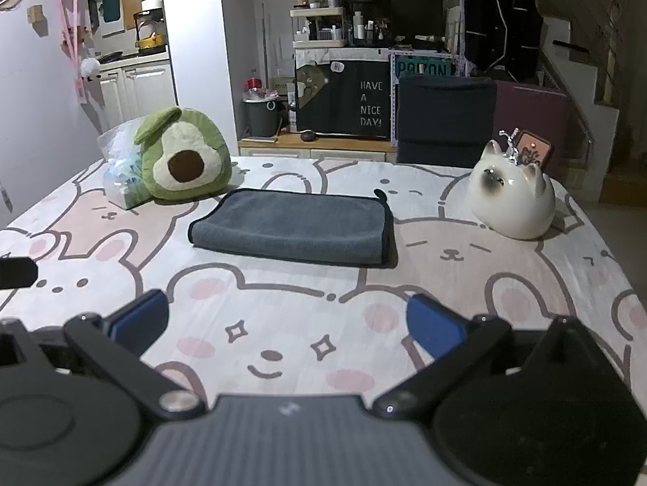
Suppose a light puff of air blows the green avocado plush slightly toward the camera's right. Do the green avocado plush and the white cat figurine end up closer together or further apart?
Closer together.
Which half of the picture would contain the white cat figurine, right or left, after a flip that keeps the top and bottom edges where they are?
Left.
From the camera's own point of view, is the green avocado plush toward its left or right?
Left.
